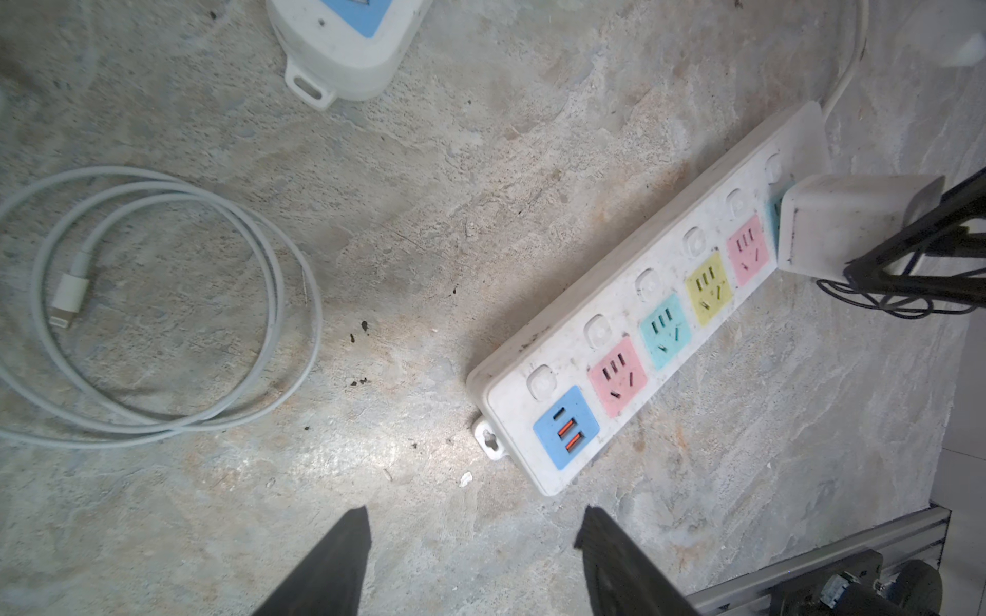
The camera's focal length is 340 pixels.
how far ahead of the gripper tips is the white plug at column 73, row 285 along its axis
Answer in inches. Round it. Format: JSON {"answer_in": 2}
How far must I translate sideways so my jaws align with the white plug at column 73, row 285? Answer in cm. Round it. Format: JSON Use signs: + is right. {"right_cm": -15}
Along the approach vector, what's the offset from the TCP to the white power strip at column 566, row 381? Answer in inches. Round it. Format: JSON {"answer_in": 3}
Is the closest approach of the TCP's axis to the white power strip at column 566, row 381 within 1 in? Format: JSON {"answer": false}
